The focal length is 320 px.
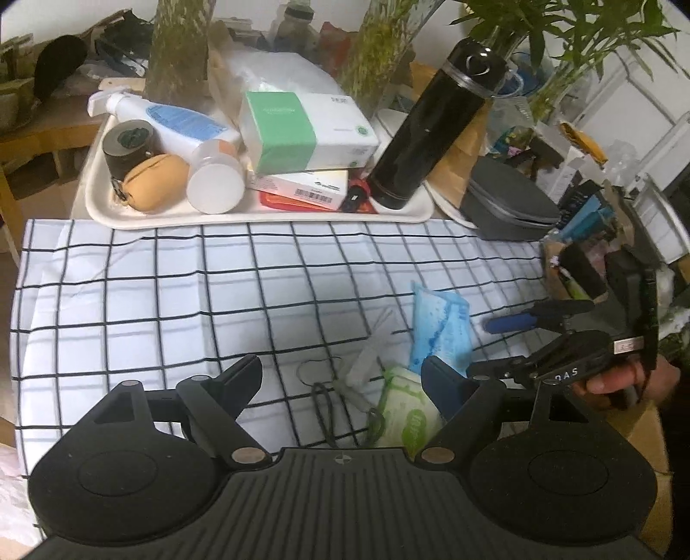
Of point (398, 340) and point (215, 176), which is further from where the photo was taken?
point (398, 340)

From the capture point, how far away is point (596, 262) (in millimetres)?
536

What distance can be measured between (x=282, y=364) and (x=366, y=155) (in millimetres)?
239

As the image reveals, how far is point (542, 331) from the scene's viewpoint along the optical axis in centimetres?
41.2

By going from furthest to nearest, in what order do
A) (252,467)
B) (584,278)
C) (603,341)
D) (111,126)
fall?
(584,278)
(111,126)
(603,341)
(252,467)

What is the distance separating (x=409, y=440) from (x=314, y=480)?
209mm

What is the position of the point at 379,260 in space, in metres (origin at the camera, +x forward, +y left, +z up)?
(0.351, -0.041, 0.029)

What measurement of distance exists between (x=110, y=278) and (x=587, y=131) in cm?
150.6

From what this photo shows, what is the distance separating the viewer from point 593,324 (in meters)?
0.230

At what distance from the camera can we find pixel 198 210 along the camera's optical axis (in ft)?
0.878

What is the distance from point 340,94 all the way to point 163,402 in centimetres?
38.7

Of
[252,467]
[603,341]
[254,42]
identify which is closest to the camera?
[252,467]

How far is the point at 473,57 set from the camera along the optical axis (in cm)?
23.9

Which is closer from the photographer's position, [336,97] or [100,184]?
[100,184]

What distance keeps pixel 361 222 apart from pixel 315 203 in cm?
6.1

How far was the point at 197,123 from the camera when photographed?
0.292m

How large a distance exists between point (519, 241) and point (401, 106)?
0.384 meters

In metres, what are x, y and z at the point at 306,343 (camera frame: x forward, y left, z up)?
(0.268, 0.030, -0.047)

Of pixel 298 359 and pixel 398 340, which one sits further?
pixel 398 340

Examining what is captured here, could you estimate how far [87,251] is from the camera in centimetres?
21.8

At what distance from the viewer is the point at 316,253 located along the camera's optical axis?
321 mm

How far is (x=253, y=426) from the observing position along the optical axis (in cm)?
21.4

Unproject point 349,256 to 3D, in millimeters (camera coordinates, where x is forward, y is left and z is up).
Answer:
(336, -7, 32)
